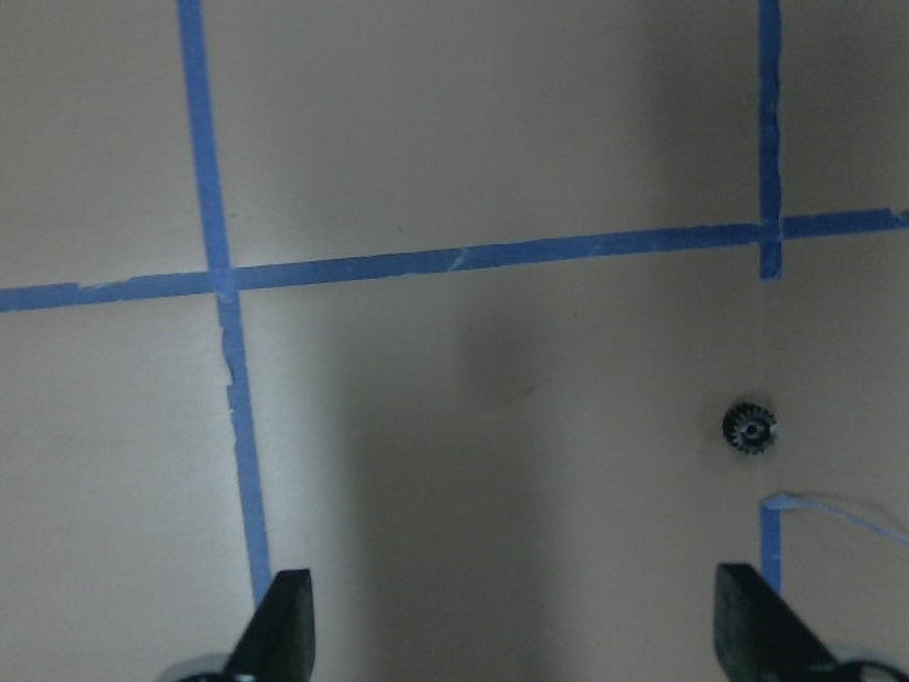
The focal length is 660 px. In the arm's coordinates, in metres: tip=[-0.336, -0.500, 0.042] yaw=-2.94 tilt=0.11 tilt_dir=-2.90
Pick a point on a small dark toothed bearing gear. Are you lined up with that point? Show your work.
Small dark toothed bearing gear: at (749, 425)
Where the gripper would land: (455, 444)
Offset right in the picture ~ 0.129 m
Offset up in the picture ~ 0.004 m
Picture right, in the arm's axes = (cos(yaw), sin(yaw)) = (cos(-2.94), sin(-2.94)) = (-0.980, -0.200)
Picture up, in the arm's axes = (-sin(yaw), cos(yaw)) = (0.200, -0.980)
Move = offset right * picture right + offset up * picture up = 0.129 * (-0.980, -0.200) + 0.004 * (0.200, -0.980) = (-0.126, -0.030) m
Target = tip + move = (-0.336, -0.500) + (-0.126, -0.030) = (-0.462, -0.530) m
Length of the move = sqrt((-0.126)**2 + (-0.030)**2) = 0.130 m
Lined up (within 0.02 m)? 0.130 >= 0.02, so no
